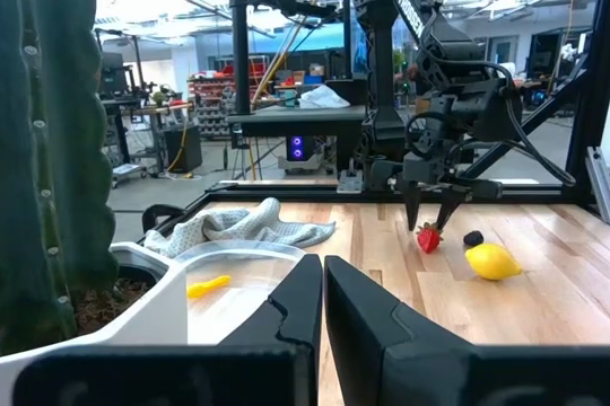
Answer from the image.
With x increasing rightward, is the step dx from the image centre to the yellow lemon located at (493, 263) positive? yes
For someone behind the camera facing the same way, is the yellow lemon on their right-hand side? yes
